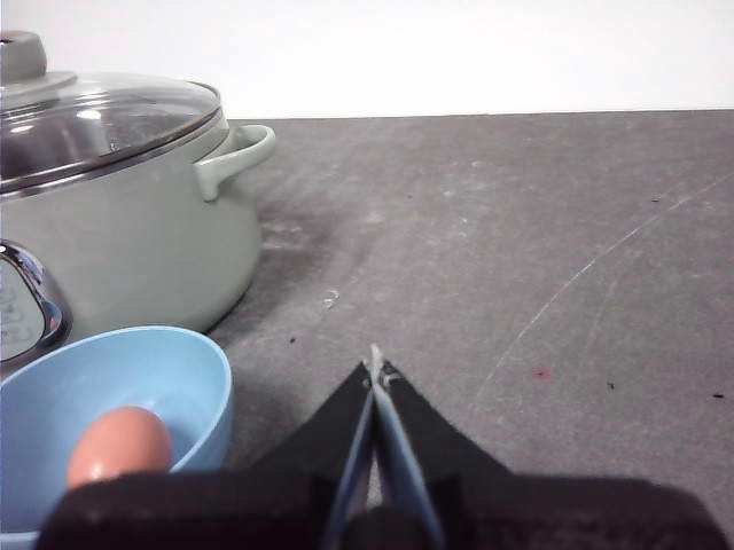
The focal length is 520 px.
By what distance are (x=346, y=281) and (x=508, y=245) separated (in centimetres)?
13.8

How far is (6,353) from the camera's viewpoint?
269mm

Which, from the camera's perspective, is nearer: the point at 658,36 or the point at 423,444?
the point at 423,444

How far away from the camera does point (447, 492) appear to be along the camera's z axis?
2.51 inches

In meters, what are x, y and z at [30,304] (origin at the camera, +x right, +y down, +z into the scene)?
(-0.173, 0.015, 0.261)

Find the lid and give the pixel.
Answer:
[104,120]

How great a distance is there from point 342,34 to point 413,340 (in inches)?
21.89

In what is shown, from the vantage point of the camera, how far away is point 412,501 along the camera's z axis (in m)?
0.084

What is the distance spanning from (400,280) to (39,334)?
0.236m

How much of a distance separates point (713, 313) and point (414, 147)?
1.347 ft

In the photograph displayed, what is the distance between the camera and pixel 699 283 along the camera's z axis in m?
0.360

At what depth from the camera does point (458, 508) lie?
5.9 centimetres

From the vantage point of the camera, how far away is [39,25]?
32.80 inches

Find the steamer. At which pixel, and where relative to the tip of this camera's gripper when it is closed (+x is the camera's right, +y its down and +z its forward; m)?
(150, 253), offset (-0.127, -0.037, 0.159)

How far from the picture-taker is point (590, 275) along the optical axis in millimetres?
381

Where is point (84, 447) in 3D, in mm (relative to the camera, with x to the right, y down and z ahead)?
(-134, 80, 238)

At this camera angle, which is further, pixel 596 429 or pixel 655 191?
pixel 655 191

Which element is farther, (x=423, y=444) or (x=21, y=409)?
(x=21, y=409)

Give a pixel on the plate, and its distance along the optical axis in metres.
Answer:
(173, 367), 0.283 metres

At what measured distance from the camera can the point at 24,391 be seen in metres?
0.256

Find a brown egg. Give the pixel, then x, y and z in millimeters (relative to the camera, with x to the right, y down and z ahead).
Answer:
(120, 445), at (-116, 78, 237)
